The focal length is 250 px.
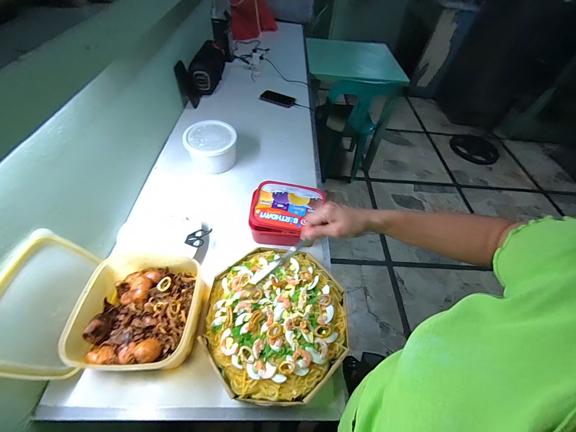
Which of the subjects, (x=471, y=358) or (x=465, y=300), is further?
(x=465, y=300)

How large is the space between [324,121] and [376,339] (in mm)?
1373

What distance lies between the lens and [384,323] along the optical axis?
126.1cm

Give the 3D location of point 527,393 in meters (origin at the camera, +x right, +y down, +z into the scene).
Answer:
(0.164, 0.121, 0.168)

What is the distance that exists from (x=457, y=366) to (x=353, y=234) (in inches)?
8.89

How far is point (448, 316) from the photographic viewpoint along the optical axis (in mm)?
248

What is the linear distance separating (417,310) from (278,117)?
1204 millimetres

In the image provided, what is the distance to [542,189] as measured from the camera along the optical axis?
192.4 cm

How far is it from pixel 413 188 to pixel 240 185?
151.0 cm

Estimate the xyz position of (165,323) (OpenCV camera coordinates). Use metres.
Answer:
(-0.248, 0.217, 0.497)

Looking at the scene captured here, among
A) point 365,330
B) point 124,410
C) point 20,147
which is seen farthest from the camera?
point 365,330

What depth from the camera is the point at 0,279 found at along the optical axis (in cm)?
37.2

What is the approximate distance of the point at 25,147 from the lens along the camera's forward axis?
15.95 inches

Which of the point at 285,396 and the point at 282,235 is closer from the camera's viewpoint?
the point at 285,396

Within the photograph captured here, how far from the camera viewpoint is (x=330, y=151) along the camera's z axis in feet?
6.359

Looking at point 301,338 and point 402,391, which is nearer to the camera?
point 402,391

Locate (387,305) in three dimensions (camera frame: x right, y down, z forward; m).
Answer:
(0.530, 0.477, 1.316)

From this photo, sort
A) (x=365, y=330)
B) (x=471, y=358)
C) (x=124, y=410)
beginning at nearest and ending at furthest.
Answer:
(x=471, y=358) < (x=124, y=410) < (x=365, y=330)

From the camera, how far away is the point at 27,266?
0.409 m

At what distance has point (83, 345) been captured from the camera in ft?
1.517

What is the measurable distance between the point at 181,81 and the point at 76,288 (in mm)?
882

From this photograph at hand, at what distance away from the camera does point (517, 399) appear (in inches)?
6.72

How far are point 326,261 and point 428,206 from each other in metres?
1.451
